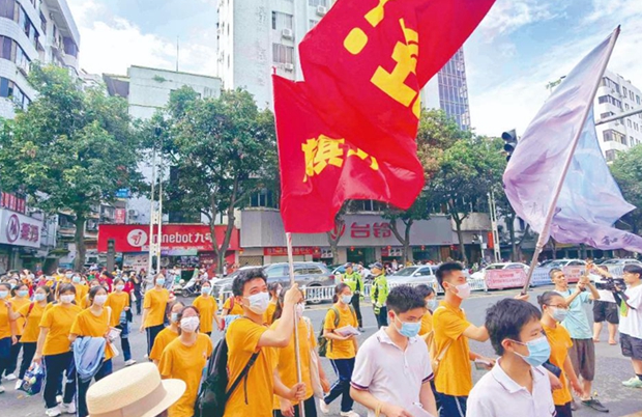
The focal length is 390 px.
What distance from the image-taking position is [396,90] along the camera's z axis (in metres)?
3.28

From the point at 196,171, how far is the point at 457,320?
75.6 ft

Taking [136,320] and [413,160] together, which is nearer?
[413,160]

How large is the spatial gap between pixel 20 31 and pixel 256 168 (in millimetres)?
18498

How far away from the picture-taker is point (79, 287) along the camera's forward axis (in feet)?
28.2

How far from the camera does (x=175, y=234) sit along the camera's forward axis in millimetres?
27105

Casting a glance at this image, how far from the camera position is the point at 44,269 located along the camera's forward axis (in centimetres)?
2989

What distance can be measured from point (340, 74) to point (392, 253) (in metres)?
31.4

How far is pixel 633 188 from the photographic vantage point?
33.7 meters

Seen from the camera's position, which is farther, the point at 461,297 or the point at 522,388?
the point at 461,297

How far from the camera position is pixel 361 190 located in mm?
3427

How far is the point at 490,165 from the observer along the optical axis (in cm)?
2766

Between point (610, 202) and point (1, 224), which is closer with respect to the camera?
point (610, 202)

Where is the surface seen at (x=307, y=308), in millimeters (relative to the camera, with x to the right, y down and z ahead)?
(-554, 3929, 15152)

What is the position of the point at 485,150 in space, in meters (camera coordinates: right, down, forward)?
(11.67, -4.09, 27.66)

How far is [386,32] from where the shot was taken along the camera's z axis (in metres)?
3.36

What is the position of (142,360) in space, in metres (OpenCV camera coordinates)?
(-3.72, 3.16, 7.99)

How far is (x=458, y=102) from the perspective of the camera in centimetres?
4474

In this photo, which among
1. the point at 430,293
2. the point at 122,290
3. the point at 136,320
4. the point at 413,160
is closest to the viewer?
the point at 413,160

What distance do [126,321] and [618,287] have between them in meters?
8.83

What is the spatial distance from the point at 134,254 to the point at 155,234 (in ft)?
9.57

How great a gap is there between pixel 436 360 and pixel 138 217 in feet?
110

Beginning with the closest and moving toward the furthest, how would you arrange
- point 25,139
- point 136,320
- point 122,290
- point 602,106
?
point 122,290
point 136,320
point 25,139
point 602,106
